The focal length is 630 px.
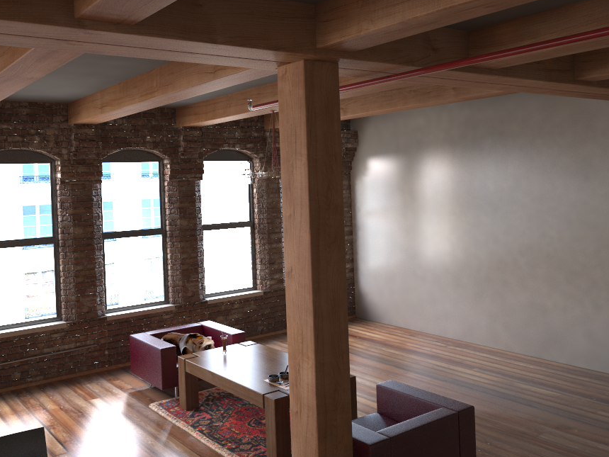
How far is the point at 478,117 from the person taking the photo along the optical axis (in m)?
8.45

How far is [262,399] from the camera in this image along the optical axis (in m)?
5.35

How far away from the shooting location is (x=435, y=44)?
4432 mm

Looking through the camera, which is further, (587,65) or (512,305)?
(512,305)

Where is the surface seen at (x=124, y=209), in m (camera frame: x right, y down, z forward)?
(-2.41, -0.26, 8.35)

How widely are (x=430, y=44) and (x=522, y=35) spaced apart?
62 cm

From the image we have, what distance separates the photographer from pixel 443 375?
7.47m

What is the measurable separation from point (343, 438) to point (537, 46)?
2692 mm

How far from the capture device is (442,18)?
10.4 feet

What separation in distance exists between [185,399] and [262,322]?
10.2 feet

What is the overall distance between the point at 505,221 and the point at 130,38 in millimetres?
6277

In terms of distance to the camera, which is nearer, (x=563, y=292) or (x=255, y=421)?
(x=255, y=421)

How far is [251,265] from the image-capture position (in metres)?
9.60

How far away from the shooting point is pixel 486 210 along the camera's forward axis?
27.8 feet

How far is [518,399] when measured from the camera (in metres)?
6.64

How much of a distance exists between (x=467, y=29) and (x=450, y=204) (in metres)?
4.59

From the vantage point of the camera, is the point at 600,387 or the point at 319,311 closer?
the point at 319,311

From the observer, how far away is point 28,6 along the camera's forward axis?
9.00 ft

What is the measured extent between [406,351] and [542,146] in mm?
3169

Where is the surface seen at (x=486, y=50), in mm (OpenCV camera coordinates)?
(1323, -1290, 4524)

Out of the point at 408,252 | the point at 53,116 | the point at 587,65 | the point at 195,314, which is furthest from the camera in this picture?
the point at 408,252

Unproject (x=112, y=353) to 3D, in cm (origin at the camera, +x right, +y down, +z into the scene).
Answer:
(-248, 160, 814)

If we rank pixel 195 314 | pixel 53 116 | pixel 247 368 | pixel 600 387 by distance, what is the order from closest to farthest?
pixel 247 368, pixel 600 387, pixel 53 116, pixel 195 314
